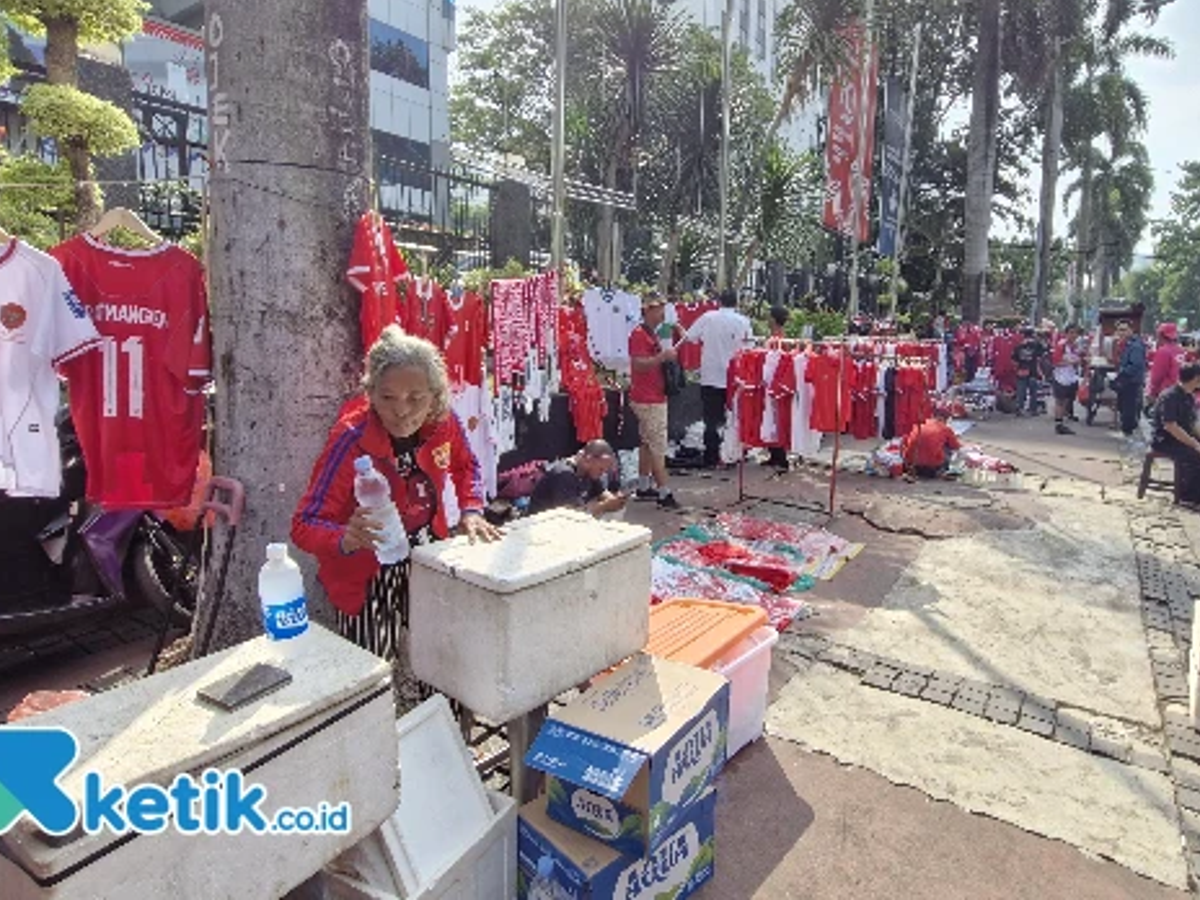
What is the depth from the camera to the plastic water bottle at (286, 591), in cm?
216.2
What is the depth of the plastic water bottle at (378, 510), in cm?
261.5
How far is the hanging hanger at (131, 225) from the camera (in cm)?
344.3
